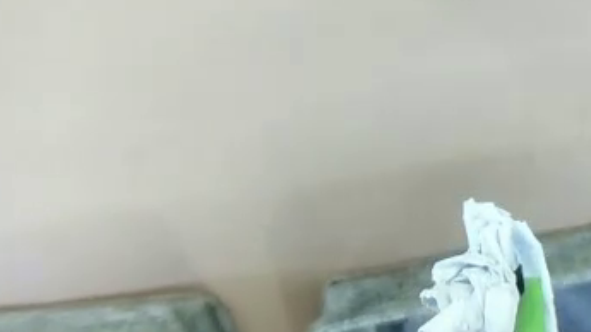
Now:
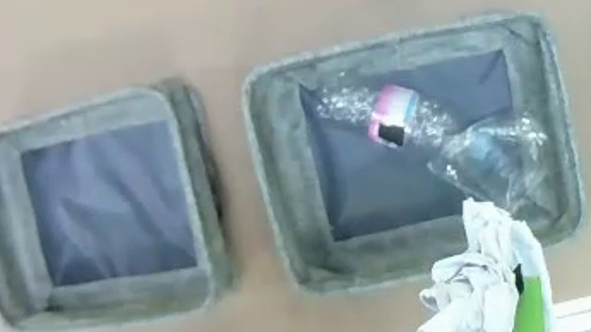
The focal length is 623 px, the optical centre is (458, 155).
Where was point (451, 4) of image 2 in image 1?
[587, 201]
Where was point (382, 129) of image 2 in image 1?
out of view
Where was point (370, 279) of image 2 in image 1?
out of view
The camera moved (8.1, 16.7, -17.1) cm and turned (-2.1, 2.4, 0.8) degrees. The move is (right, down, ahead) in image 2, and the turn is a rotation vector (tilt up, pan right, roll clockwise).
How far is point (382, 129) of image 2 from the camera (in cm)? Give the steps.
Match in image 1: out of view, so can't triangulate
Depth: about 56.6 cm
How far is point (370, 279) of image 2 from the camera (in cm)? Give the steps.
Match in image 1: out of view, so can't triangulate
Depth: about 57.4 cm
